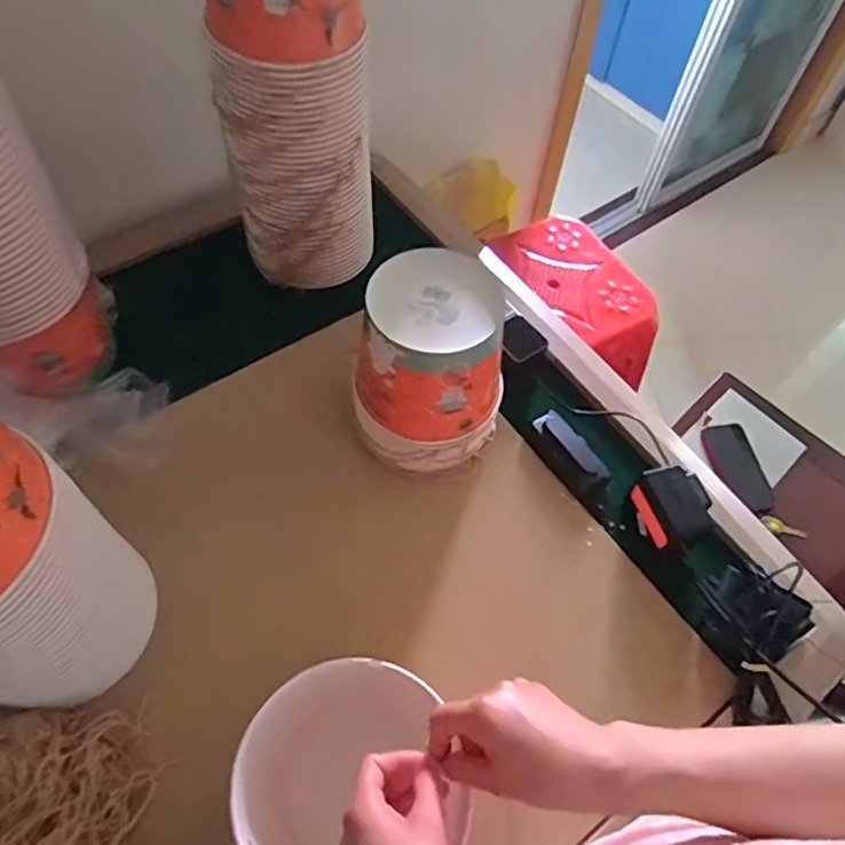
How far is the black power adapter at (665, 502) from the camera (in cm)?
67.2
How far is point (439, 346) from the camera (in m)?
0.59
